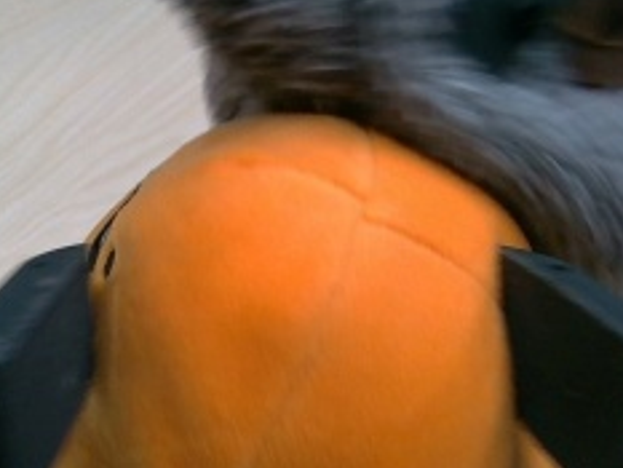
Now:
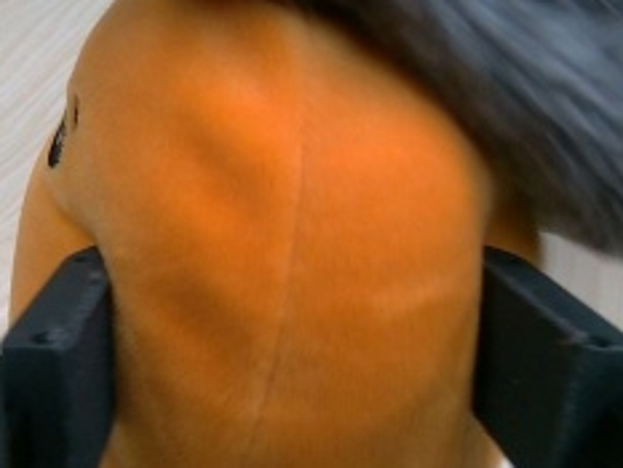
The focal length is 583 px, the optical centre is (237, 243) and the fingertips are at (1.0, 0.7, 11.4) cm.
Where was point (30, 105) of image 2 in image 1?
[43, 131]
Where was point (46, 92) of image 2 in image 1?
[58, 119]
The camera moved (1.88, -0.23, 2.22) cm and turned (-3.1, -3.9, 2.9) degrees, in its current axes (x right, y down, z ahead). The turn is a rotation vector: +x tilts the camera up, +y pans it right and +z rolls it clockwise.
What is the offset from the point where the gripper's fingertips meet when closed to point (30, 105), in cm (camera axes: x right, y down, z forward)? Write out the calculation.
In image 1: (43, 131)
Lens distortion: small
With the camera's turn undone = (43, 131) rotated by (3.1, 3.9, -2.9) degrees = (78, 109)
Disparity in x = 78 - 30 = 48 px
Pixels from centre = 78 - 237 = -159 px
Depth = (focal length * move right - pixels from centre * move ahead) / disparity = (583 * 1.88 - (-159) * 2.22) / 48 = (1096.04 - (-352.98)) / 48 = 1449.02 / 48 = 30.2 cm
Right of the camera = (x - centre x) * depth / focal length = (30 - 237) * 30.2 / 583 = -10.7 cm
Down from the camera = (y - centre y) * depth / focal length = (105 - 243) * 30.2 / 583 = -7.1 cm
From the fingertips = (right, down, depth) - fingertips = (-10.7, -7.1, 30.2) - (1.0, 0.7, 11.4) = (-11.7, -7.8, 18.8) cm
Is that point where the fingertips would close? no
